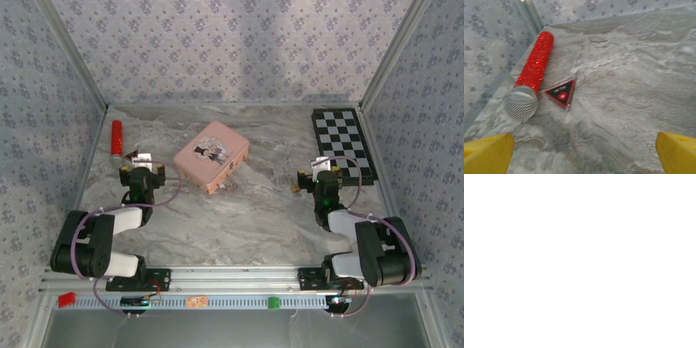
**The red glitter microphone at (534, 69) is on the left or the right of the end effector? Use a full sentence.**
The side of the gripper that the red glitter microphone at (534, 69) is on is the left.

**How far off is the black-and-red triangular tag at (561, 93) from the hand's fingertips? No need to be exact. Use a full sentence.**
The black-and-red triangular tag at (561, 93) sits 0.15 meters from the gripper's fingertips.

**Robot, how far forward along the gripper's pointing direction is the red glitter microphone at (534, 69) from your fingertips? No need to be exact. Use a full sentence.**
The remaining forward travel before the fingers are even with the red glitter microphone at (534, 69) is 0.18 meters.

